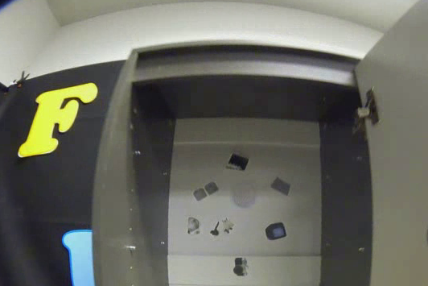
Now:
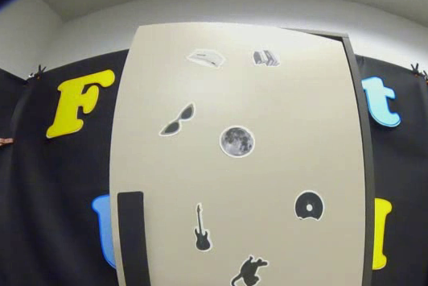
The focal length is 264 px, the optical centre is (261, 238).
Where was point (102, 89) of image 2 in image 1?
[82, 105]
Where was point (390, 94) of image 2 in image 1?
hidden
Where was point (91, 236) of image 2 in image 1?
[61, 273]
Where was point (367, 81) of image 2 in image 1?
hidden
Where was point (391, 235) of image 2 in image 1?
hidden
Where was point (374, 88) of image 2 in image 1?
hidden
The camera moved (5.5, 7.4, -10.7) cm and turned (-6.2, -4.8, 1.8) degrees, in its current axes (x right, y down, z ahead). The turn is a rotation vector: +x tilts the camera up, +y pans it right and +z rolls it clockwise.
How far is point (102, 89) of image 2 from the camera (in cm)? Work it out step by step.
In image 1: (82, 105)
Lens distortion: too large to triangulate
Depth ~ 59.8 cm
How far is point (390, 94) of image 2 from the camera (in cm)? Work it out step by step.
In image 1: hidden, so can't triangulate
Depth ~ 80.6 cm
